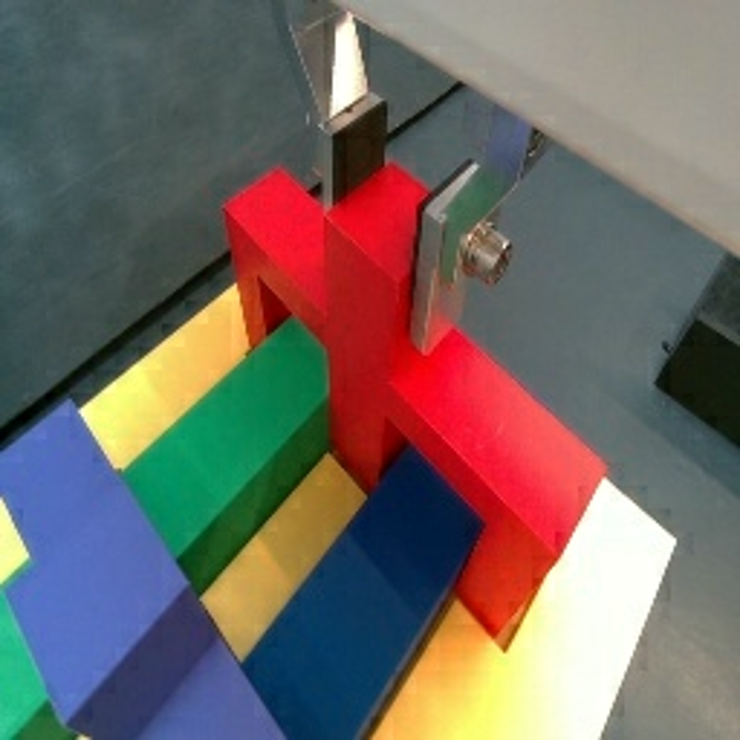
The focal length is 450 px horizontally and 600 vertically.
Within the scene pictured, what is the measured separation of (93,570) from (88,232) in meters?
0.232

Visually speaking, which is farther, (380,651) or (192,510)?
(192,510)

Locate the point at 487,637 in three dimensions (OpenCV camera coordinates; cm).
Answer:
(4.8, 7.5, 17.0)

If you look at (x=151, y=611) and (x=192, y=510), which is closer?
(x=151, y=611)

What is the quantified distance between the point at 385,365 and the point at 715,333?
228 millimetres

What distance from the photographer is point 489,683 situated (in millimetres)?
162

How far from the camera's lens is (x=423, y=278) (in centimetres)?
11.7

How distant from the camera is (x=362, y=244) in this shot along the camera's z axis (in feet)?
0.414

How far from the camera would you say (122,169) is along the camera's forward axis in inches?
11.71

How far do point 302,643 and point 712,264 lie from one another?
1.276 ft

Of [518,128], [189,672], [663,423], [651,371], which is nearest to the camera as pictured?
[518,128]

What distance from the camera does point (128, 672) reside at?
10.6 cm

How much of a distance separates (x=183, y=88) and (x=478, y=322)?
24.3cm

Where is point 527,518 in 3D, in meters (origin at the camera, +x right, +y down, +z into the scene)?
(0.046, 0.030, 0.125)

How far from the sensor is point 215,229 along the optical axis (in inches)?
13.06

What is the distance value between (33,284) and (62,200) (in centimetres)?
4.3

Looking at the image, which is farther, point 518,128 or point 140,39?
point 140,39

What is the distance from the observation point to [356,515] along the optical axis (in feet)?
0.516

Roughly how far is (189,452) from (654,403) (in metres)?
0.281

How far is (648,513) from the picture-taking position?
0.253 m

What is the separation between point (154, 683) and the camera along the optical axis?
116mm

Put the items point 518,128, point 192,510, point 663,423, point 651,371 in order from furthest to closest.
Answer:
1. point 651,371
2. point 663,423
3. point 192,510
4. point 518,128

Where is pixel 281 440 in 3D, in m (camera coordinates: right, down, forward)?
(-0.031, 0.020, 0.175)
